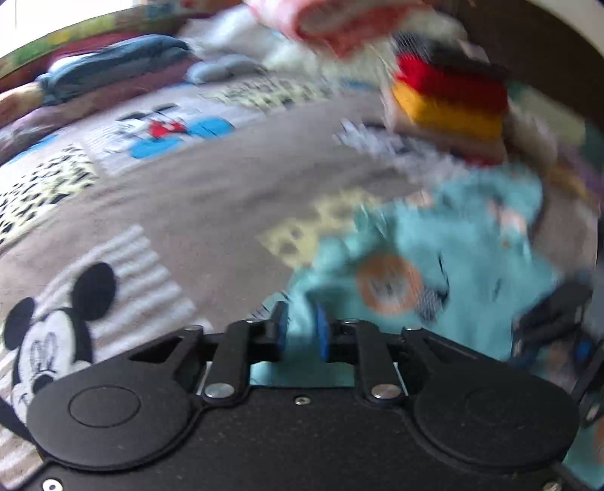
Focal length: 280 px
1. closer one? the surface at x=179, y=72 / the surface at x=540, y=255
the surface at x=540, y=255
2. The surface at x=301, y=159 and the surface at x=314, y=478: which is further from the camera?
the surface at x=301, y=159
3. Please estimate how far the surface at x=435, y=26 lies from the surface at x=314, y=478. Measure in millimeters.
approx. 1041 millimeters
4. The surface at x=435, y=26 — depth in millimeters?
approx. 629 millimeters
